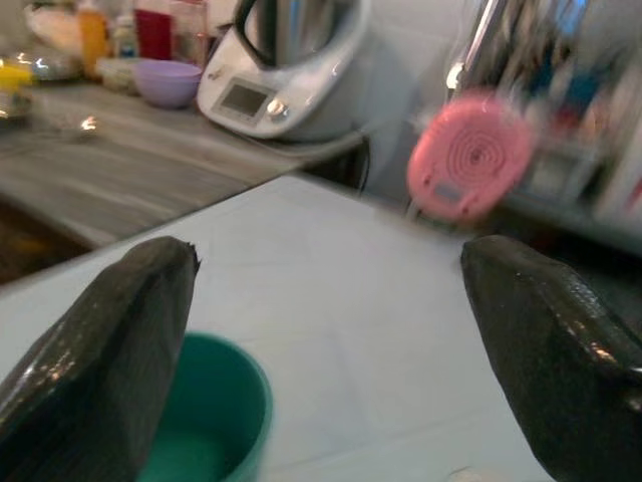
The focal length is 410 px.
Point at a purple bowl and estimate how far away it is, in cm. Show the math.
Position in the image: (168, 84)
Endpoints: (135, 82), (197, 86)
Size in pixels = sqrt((197 - 135)**2 + (86 - 82)**2) = 62 px
Physical size ~ 12.7 cm
Depth = focal length * physical size / size in pixels = 410 * 12.7 / 62 = 84.0 cm
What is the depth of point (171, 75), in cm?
83.7
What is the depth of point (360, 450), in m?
0.262
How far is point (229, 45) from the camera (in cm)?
85.1
